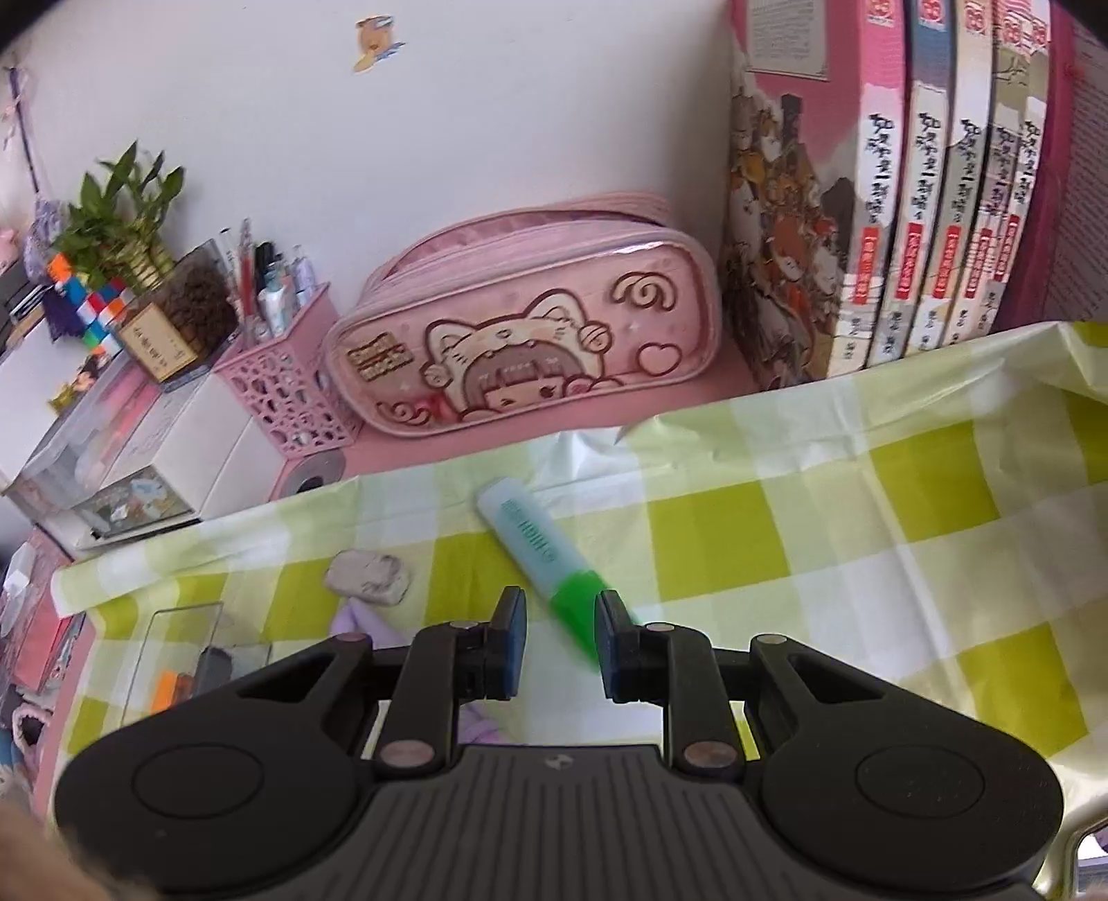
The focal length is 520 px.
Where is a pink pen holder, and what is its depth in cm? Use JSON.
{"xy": [278, 389], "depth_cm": 30.8}
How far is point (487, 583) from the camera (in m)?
0.23
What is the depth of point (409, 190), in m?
0.28
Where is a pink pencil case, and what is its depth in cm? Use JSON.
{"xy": [527, 326], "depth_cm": 25.4}
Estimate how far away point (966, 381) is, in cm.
16.2
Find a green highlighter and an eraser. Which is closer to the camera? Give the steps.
Green highlighter: at (548, 555), depth ≈ 21.8 cm
Eraser: at (368, 579), depth ≈ 24.1 cm
Compare the depths: 21.8 < 24.1
Answer: green highlighter
